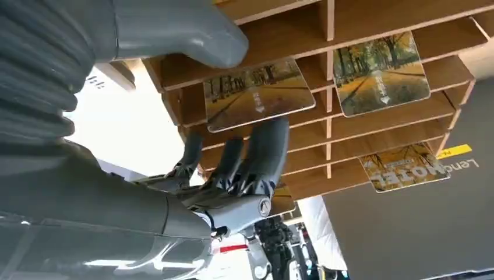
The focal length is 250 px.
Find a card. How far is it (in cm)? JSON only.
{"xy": [380, 75], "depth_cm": 15.4}
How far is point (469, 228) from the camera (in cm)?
29.8
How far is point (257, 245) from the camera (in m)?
1.960
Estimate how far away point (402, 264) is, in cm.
29.6
